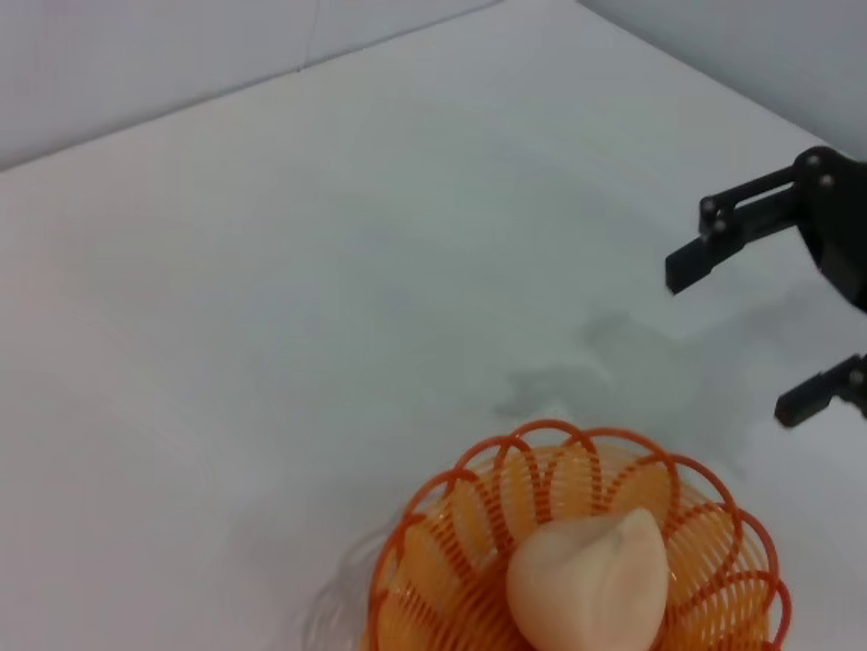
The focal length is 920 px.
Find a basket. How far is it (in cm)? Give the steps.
Position in the image: (454, 621)
Endpoints: (374, 573), (779, 573)
Span in pixels = 779 − 374 = 405 px
Actual span ≈ 17.7 cm
Distance = focal length × actual span / span in pixels = 920 × 17.7 / 405 = 40.2 cm
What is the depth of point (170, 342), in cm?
44.6
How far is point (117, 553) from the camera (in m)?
0.364
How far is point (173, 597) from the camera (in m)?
0.357
